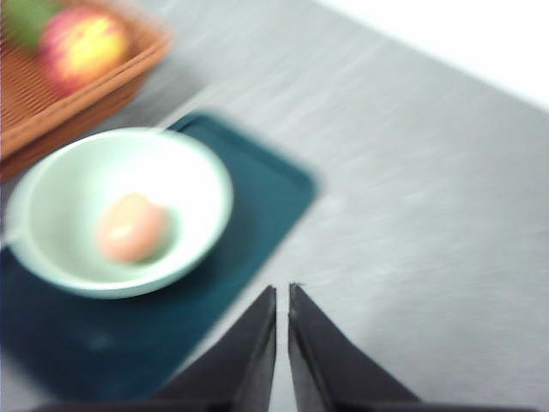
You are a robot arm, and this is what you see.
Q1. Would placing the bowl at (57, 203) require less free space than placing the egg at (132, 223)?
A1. No

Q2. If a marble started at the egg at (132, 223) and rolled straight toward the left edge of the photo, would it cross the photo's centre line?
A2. No

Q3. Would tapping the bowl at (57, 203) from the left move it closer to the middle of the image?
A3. Yes

